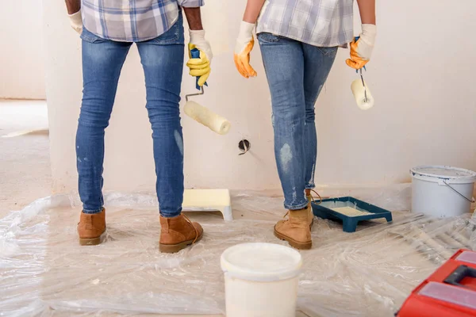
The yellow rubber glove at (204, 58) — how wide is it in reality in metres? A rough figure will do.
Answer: 0.1 meters.
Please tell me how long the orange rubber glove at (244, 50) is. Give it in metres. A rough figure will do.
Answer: 0.2 meters.
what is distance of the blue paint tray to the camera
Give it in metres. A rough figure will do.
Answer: 3.4 meters.
